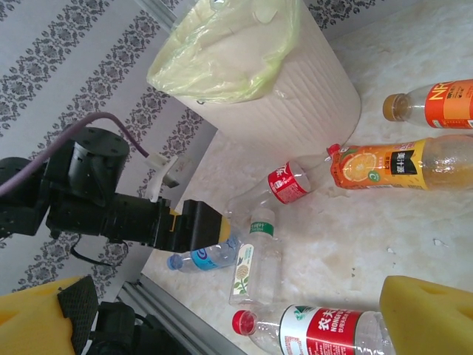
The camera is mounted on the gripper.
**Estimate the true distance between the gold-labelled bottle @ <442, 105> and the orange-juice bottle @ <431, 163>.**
83 millimeters.

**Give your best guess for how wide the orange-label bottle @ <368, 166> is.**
54 millimeters.

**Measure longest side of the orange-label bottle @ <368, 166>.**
115 millimeters.

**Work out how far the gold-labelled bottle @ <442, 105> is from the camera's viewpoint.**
347 millimeters.

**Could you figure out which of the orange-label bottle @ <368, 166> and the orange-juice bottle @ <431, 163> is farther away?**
The orange-label bottle.

